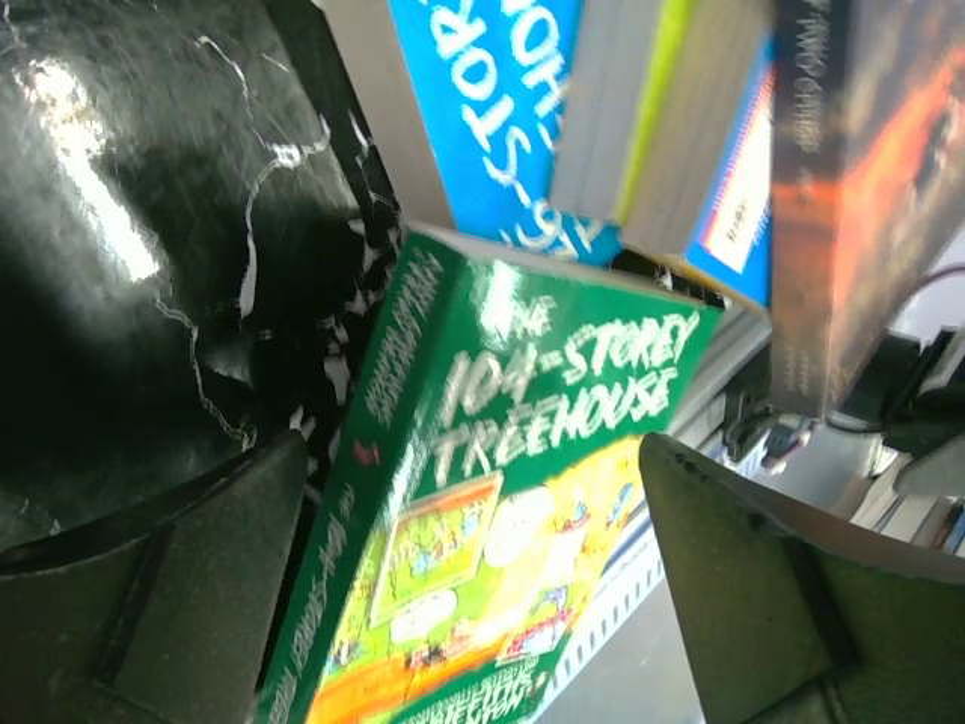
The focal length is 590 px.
If the aim is to nudge the green book located at (520, 370) so it ends up nearer the dark book located at (869, 142), should the gripper contact the green book located at (520, 370) on its left or right side from the camera's perspective?
left
From the camera's view, to catch the dark book located at (869, 142) before it topples sideways into the green book located at (520, 370), put the support on its right or left side?
left
